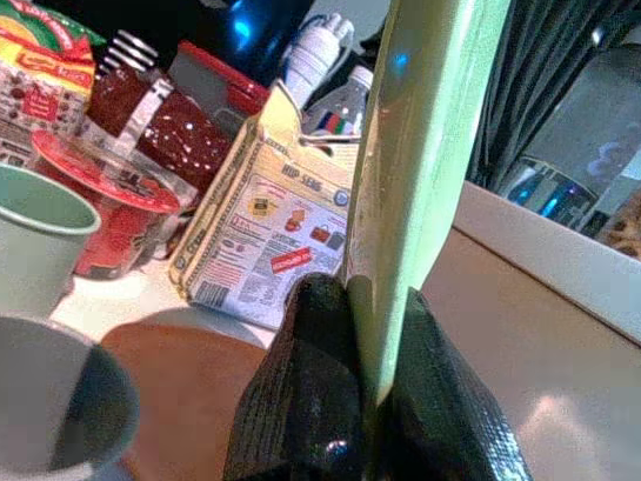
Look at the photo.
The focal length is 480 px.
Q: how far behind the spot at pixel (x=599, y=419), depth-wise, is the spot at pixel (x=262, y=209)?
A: Roughly 0.170 m.
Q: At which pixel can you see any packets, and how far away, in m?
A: (x=268, y=238), 0.453 m
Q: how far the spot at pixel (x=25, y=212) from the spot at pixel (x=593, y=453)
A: Roughly 0.370 m.
